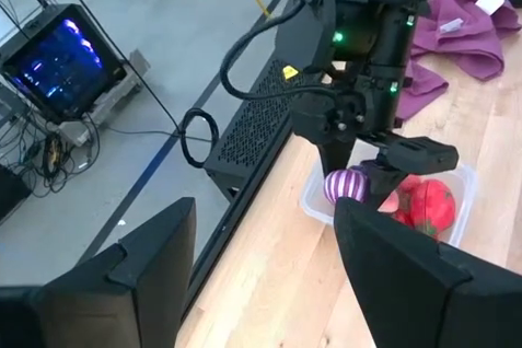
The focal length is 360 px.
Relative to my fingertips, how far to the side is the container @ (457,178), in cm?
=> Right: 23.5 cm
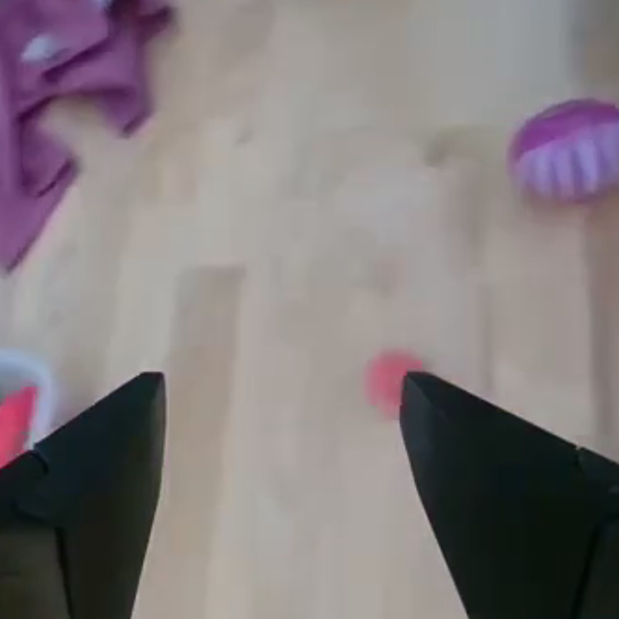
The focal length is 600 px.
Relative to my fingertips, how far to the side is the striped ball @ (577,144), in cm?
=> Right: 14.4 cm
